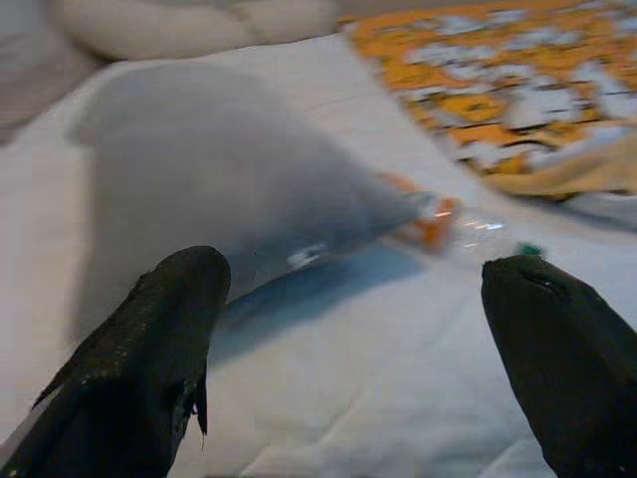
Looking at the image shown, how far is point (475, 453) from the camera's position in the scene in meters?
0.30

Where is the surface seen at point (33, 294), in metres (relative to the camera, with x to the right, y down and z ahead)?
(-0.278, 0.053, 0.390)

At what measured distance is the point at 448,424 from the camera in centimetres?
30.1

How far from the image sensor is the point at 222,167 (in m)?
0.28

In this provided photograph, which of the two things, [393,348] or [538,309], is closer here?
[538,309]

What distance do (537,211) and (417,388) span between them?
0.24 m

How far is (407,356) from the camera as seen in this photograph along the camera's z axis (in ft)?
1.06

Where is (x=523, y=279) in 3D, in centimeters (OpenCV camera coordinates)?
(4.2, 0.8, 8.4)

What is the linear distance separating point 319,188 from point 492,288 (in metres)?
0.20

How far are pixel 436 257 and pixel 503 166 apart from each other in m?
0.15

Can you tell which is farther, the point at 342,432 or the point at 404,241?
the point at 404,241

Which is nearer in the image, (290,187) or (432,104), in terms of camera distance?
(290,187)

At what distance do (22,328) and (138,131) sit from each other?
20.6 cm

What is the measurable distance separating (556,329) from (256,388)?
275 millimetres

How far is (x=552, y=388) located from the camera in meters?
0.07

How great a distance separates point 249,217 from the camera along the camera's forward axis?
270mm

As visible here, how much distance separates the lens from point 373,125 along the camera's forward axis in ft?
2.10

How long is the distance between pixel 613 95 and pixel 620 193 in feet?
1.09

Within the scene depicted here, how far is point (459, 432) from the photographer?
30.0 centimetres

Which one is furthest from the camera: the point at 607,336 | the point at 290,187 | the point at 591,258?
the point at 591,258

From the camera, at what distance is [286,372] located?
12.48 inches

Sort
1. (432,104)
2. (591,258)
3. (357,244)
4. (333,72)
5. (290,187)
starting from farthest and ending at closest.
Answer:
(333,72) → (432,104) → (591,258) → (357,244) → (290,187)

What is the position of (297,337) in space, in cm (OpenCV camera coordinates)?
(-2.0, 8.1, 33.6)
